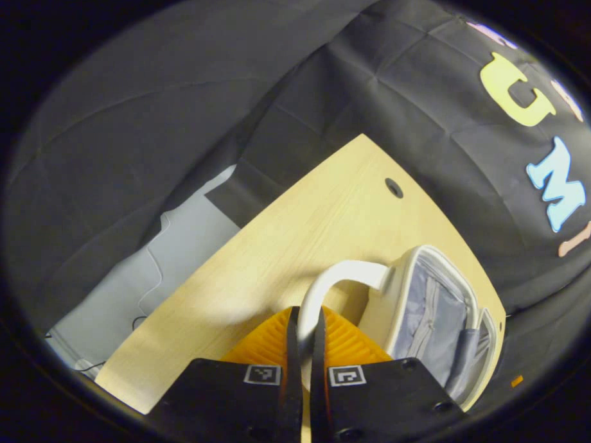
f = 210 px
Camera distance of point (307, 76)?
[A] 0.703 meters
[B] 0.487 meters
[A]
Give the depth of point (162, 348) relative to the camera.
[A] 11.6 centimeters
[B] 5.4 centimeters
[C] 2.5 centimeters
[A]
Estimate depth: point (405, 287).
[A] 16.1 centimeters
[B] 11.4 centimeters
[A]
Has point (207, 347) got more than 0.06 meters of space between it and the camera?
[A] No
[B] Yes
[B]
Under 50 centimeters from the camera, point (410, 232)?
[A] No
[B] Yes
[B]
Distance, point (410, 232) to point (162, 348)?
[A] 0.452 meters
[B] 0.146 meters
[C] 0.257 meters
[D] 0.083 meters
[A]
